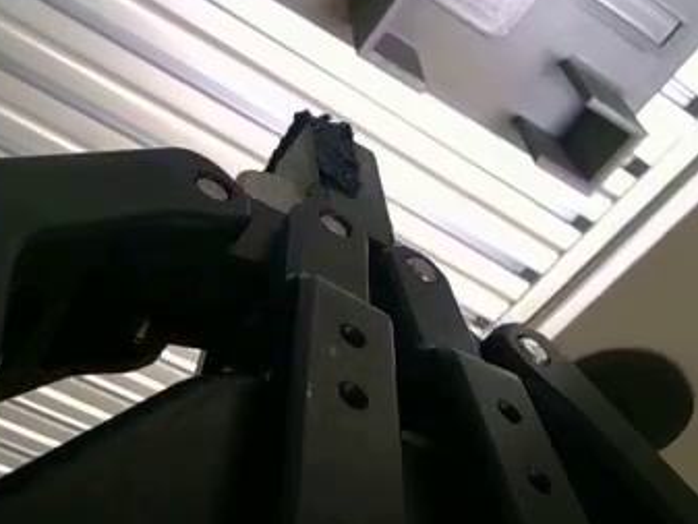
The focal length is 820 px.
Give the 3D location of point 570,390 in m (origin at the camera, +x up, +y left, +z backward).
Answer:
(-0.017, -0.029, -0.111)

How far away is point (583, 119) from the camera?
378 mm

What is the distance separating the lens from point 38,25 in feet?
1.13

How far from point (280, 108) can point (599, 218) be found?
17.6 centimetres

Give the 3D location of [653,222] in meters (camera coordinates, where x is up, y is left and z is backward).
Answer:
(0.021, -0.156, -0.430)

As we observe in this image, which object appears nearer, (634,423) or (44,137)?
(44,137)

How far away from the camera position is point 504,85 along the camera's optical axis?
0.37 meters

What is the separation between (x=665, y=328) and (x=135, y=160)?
1571 mm

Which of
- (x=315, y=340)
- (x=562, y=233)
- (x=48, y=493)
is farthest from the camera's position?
(x=562, y=233)

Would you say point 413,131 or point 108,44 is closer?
point 108,44

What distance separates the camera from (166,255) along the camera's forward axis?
3.98 inches

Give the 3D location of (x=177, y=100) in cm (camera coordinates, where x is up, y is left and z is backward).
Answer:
(7.5, 8.0, -37.1)

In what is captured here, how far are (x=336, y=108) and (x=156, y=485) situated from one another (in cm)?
32.2

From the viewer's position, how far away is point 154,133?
0.38 metres

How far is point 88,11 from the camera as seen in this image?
0.34 metres

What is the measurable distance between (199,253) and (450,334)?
0.04 m

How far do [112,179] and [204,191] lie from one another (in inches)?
0.52

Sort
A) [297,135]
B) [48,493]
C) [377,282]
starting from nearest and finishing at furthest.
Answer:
[48,493]
[377,282]
[297,135]

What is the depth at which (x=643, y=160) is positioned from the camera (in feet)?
1.34

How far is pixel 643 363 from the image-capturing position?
1.60 meters

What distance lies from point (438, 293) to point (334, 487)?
2.13 inches

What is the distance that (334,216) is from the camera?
0.12m

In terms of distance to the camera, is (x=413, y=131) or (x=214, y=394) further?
(x=413, y=131)
